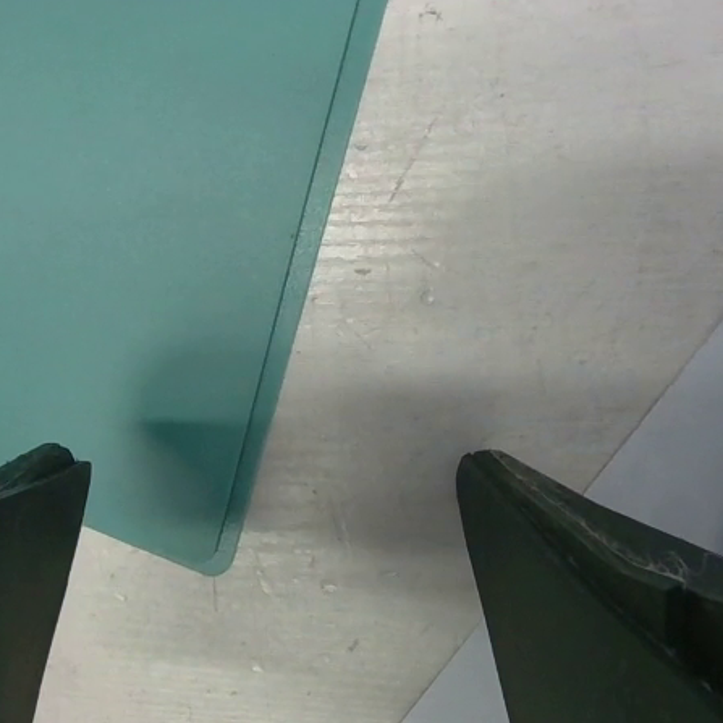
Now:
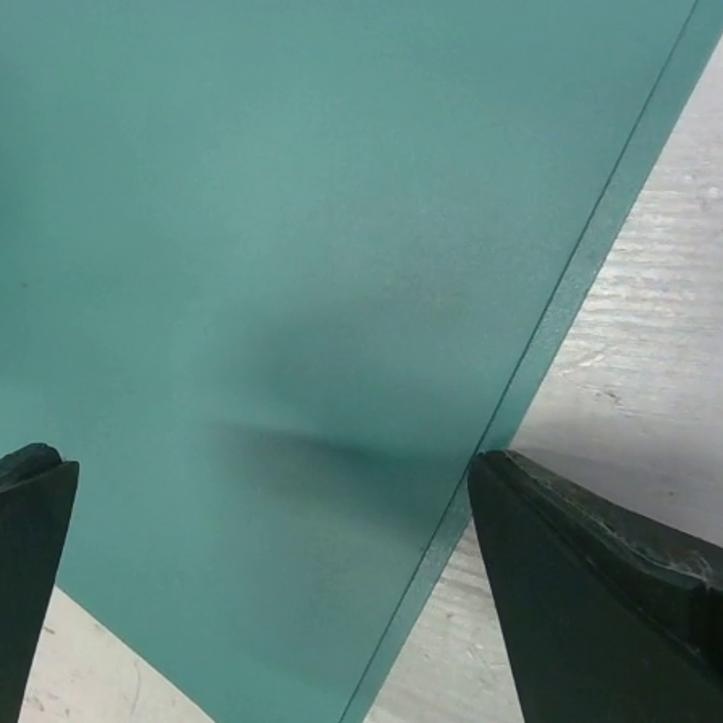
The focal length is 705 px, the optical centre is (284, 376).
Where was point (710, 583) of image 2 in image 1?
on the gripper
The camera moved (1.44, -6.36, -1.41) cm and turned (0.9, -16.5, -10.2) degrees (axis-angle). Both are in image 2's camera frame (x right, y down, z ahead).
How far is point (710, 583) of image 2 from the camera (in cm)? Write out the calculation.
In image 1: it moves with the camera, so can't triangulate
Estimated depth: about 7.5 cm
